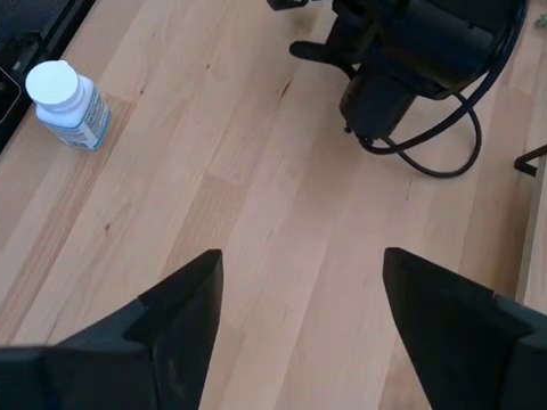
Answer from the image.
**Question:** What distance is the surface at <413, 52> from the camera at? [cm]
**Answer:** 23.5 cm.

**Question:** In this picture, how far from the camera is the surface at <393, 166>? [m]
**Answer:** 0.409 m.

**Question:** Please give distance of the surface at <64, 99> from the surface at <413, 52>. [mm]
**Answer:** 263 mm.

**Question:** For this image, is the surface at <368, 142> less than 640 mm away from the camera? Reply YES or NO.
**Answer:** YES.

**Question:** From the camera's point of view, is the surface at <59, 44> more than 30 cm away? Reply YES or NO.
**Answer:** YES.

